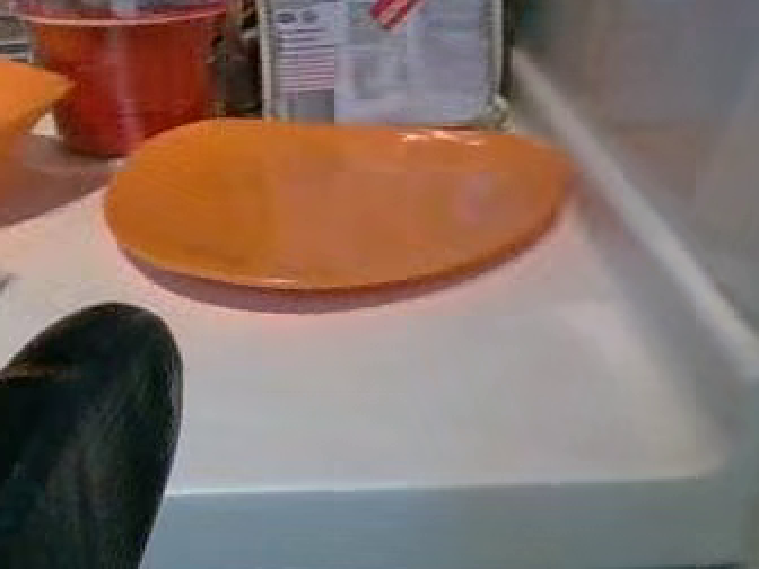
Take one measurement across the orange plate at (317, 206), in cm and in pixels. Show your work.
Actual span: about 20.7 cm
Endpoints: (107, 197), (551, 218)
Span in pixels = sqrt((551 - 107)^2 + (218 - 197)^2) = 444 px
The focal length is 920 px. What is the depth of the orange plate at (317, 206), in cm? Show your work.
Distance = focal length * actual span / span in pixels = 920 * 20.7 / 444 = 42.9 cm
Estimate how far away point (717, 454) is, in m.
0.27
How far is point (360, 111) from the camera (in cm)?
54.1
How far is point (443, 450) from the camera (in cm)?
27.3
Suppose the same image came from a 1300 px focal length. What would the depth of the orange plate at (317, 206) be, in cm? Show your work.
Distance = focal length * actual span / span in pixels = 1300 * 20.7 / 444 = 60.6 cm
